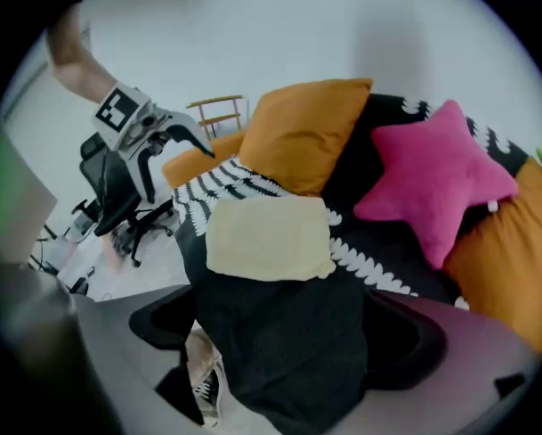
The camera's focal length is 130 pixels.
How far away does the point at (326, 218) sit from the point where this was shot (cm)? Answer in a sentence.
The camera is separated from the point at (326, 218) by 30.1 centimetres.

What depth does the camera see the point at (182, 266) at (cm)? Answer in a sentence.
From where the picture was taken, the point at (182, 266) is about 82.8 centimetres away.

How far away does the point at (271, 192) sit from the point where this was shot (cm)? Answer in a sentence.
From the viewpoint of this photo, the point at (271, 192) is 43.3 centimetres away.

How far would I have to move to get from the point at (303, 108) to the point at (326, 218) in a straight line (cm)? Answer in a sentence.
A string stretched from the point at (303, 108) to the point at (326, 218) would measure 31.2 centimetres.

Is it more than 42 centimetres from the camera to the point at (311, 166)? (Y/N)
N

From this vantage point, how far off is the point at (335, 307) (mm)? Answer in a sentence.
Seen from the camera, the point at (335, 307) lies at a depth of 178 millimetres.

